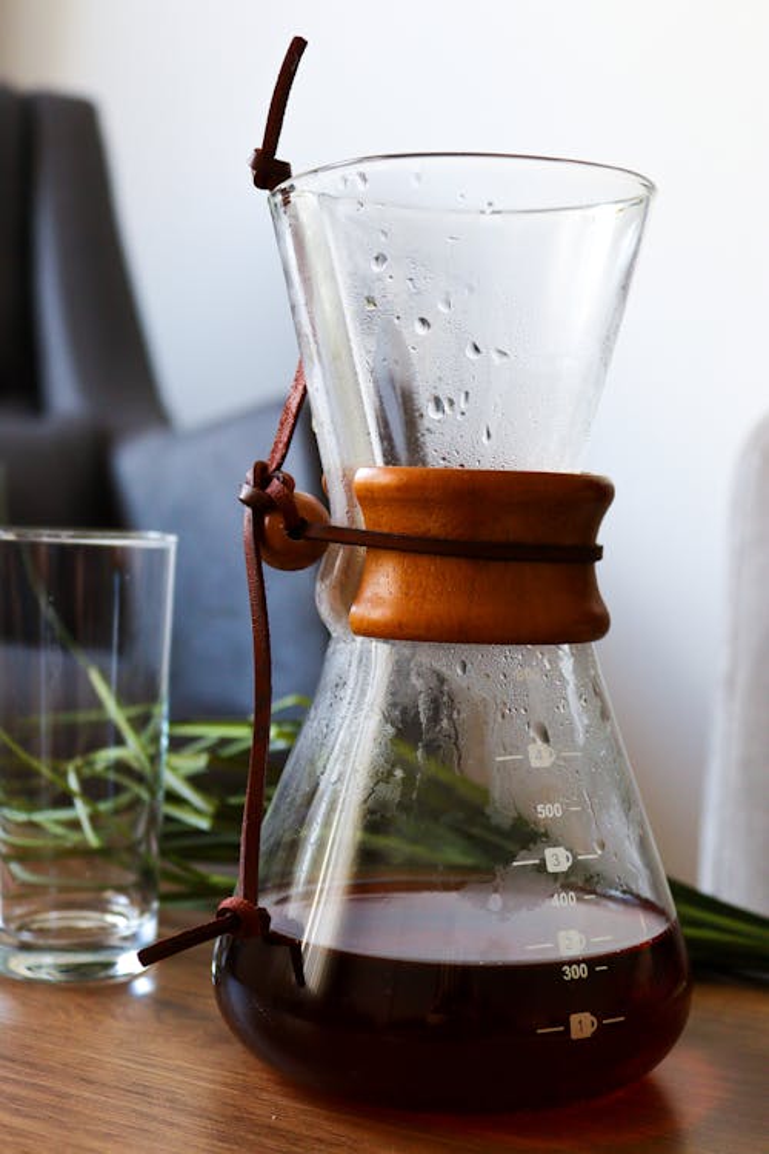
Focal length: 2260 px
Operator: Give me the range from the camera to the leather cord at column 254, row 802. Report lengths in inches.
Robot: 21.3
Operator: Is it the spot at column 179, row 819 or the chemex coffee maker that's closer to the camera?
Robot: chemex coffee maker
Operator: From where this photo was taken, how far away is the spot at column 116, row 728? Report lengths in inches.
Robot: 24.8
